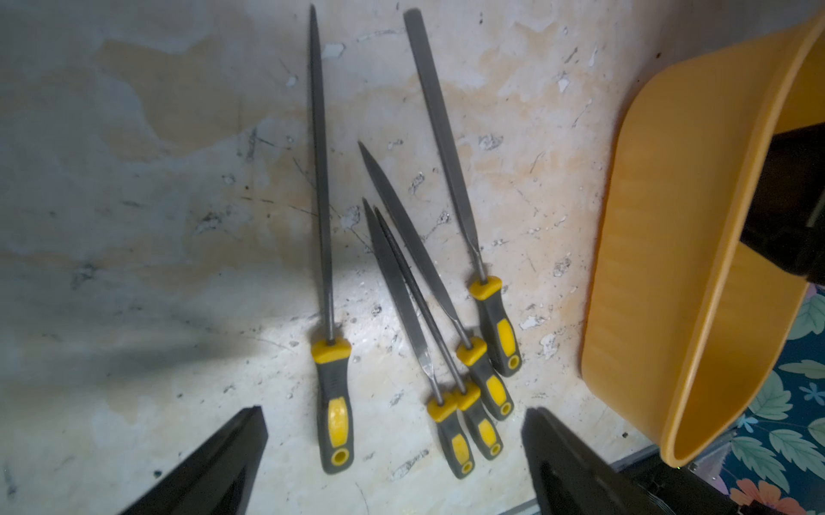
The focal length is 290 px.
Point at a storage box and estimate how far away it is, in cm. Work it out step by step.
Pixel: (661, 232)
Opposite edges: (670, 465), (737, 44)
Span in the image = √((737 - 670)² + (465 - 44)²) = 426 px
True span ≈ 21.8 cm
Depth = focal length × true span / span in the image = 290 × 21.8 / 426 = 14.8 cm
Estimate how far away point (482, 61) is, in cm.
12.9
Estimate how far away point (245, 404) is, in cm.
12.3
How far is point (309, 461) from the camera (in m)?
0.145
